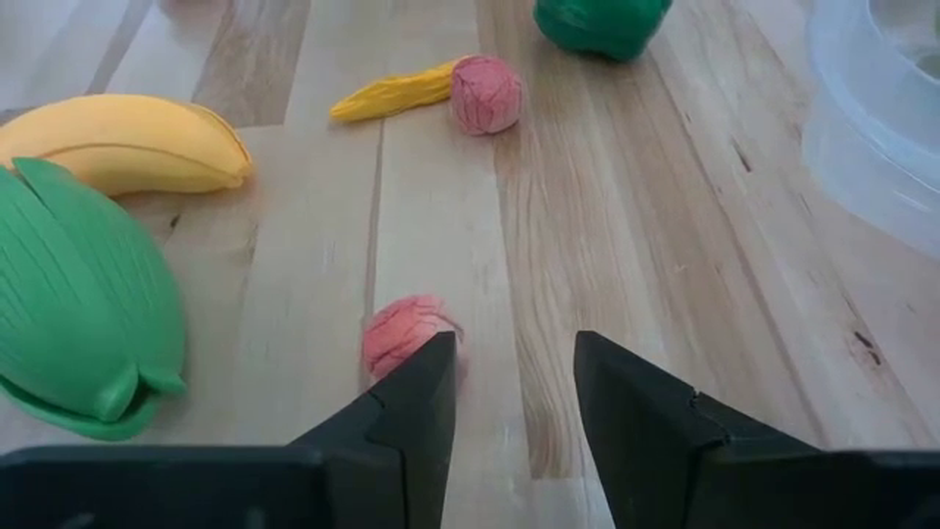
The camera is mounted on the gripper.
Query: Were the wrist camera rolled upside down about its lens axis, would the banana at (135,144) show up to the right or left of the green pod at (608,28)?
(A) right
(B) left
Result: (A) right
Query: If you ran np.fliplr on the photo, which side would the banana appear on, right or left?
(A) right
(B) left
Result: (A) right
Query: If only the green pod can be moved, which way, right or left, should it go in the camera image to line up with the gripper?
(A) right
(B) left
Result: (B) left
